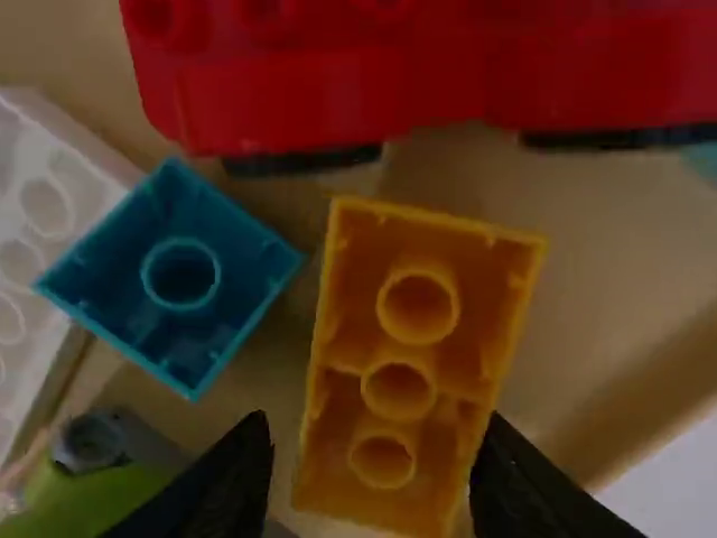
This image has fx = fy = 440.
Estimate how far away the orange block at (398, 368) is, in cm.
7.4
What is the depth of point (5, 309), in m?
0.098
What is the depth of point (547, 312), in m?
0.089
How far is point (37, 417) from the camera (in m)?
0.114
